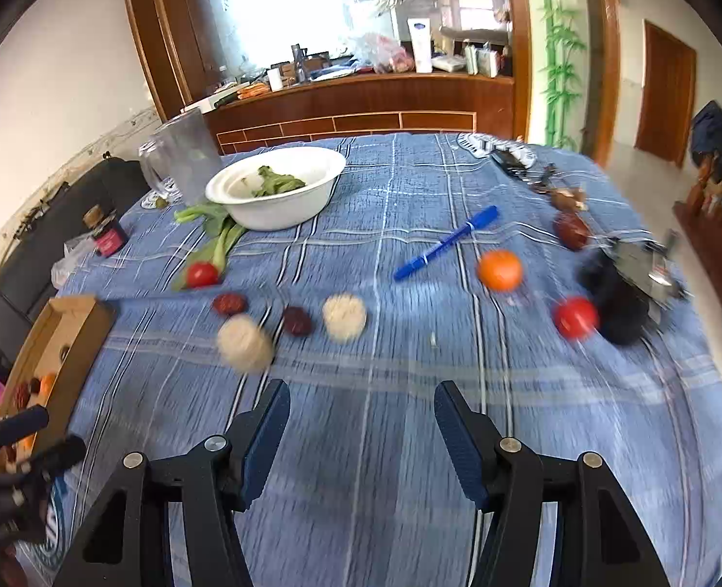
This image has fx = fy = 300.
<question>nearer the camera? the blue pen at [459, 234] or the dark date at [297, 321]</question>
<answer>the dark date</answer>
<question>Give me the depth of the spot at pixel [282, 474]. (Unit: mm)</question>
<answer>141mm</answer>
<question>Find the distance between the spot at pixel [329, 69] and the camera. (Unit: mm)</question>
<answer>784mm</answer>
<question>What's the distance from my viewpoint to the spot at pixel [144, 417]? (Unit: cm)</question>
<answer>17.0cm</answer>
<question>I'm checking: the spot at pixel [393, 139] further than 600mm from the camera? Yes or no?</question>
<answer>no</answer>
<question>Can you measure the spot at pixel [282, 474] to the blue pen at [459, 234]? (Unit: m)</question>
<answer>0.230m</answer>
